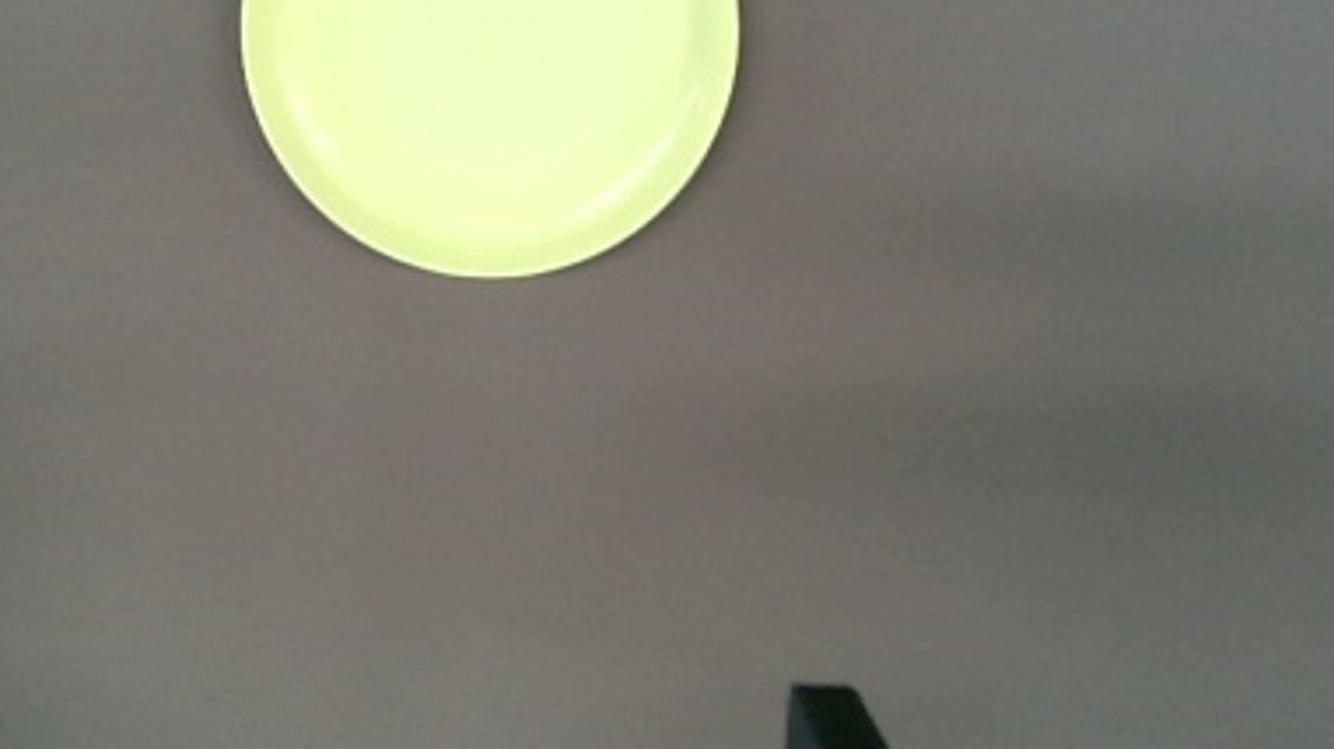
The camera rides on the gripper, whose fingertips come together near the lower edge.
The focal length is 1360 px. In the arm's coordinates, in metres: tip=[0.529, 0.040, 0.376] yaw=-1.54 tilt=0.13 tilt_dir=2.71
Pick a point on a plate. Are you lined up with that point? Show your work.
Plate: pixel (488, 26)
Spot straight below the gripper: (510, 158)
Error right in the picture ~ -0.008 m
Error up in the picture ~ 0.051 m
Picture right, in the arm's axes = (cos(yaw), sin(yaw)) = (cos(-1.54), sin(-1.54)) = (0.031, -1.000)
Picture up, in the arm's axes = (-sin(yaw), cos(yaw)) = (1.000, 0.031)
Move = error right * picture right + error up * picture up = -0.008 * (0.031, -1.000) + 0.051 * (1.000, 0.031) = (0.051, 0.010) m
Goal = tip + move = (0.529, 0.040) + (0.051, 0.010) = (0.580, 0.050) m
Distance to move = sqrt(0.051**2 + 0.010**2) = 0.052 m
Lined up (within 0.02 m)? 0.052 >= 0.02, so no
